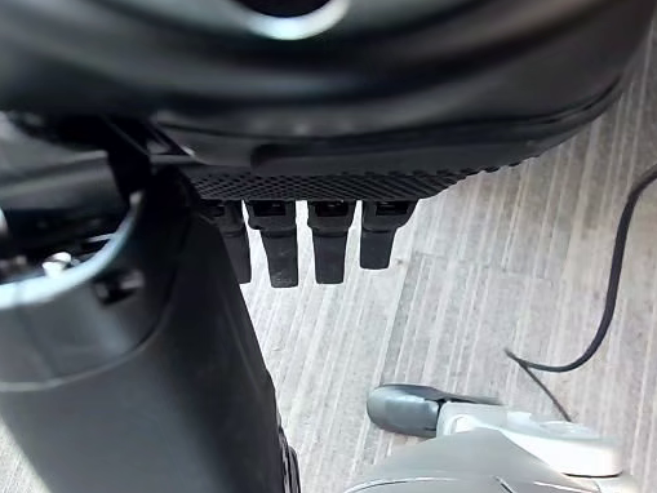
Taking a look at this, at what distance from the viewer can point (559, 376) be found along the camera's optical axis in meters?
0.568

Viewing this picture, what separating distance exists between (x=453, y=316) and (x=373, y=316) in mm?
125

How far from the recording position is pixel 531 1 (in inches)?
1.79

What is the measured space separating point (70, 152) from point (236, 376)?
0.133 ft

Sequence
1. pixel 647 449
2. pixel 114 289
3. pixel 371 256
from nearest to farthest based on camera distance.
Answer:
1. pixel 114 289
2. pixel 371 256
3. pixel 647 449

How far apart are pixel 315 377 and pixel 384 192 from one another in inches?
23.94

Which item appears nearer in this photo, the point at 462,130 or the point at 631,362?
the point at 462,130

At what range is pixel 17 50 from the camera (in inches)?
1.67

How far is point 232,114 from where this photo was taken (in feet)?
0.171

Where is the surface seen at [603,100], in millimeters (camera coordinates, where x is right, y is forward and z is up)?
(42, 61, 23)

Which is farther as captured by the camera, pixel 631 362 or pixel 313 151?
pixel 631 362

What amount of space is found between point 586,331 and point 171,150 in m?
0.659

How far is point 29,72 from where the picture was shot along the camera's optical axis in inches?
1.74

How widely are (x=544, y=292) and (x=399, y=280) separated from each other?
21.1cm

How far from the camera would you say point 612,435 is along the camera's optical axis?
54.6 centimetres

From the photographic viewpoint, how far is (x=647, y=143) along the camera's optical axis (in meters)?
0.589

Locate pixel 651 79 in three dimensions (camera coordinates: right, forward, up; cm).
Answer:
(49.7, 60.3, 25.8)

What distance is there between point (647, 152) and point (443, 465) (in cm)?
62.5

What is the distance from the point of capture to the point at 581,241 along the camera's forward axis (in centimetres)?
58.8

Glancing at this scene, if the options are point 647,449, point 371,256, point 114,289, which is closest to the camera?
point 114,289

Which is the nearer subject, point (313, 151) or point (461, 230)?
point (313, 151)

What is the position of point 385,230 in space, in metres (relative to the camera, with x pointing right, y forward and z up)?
(0.022, 0.153, 0.006)

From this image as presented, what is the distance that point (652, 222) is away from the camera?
572 mm
